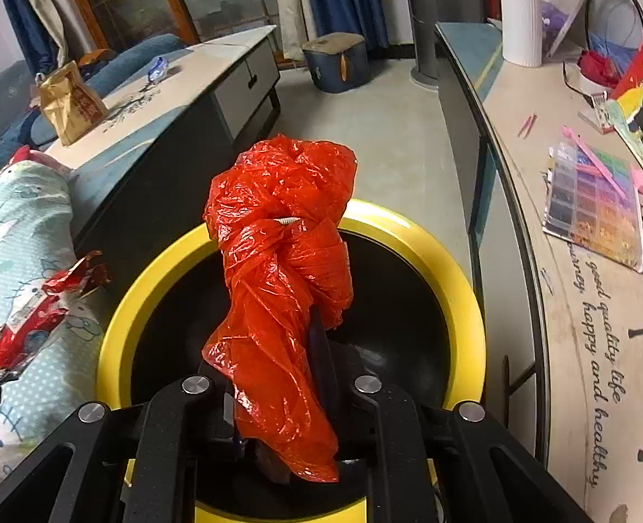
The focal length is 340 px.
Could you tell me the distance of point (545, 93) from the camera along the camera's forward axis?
1.562 feet

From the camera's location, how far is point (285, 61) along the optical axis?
1759mm

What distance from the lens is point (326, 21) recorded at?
150.2 centimetres

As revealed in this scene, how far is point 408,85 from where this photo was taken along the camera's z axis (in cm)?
145.8

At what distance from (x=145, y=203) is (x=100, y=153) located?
223 mm

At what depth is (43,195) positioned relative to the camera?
364mm

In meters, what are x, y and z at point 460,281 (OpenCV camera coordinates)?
(0.090, 0.014, 0.206)

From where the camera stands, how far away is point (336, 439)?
0.225 ft

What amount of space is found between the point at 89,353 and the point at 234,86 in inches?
41.65

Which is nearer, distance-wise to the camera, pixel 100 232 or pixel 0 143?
pixel 100 232

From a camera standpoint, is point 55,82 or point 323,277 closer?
point 323,277

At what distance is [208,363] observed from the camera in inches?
3.40

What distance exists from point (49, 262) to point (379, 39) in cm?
188.4

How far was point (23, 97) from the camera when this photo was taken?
176.7cm

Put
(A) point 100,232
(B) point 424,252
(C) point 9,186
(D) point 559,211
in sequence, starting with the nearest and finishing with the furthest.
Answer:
(B) point 424,252, (D) point 559,211, (C) point 9,186, (A) point 100,232

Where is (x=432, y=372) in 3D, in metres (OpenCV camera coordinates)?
(0.078, 0.077, 0.220)

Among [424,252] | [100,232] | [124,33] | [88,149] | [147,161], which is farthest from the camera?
[124,33]

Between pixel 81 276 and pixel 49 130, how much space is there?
2.035 m

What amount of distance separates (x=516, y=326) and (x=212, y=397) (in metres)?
0.386

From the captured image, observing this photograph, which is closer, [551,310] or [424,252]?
[424,252]

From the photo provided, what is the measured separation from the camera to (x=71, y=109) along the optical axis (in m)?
0.766

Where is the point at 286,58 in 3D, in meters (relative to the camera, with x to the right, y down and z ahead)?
(-0.169, -1.168, 1.699)

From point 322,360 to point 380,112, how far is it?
1.437 meters
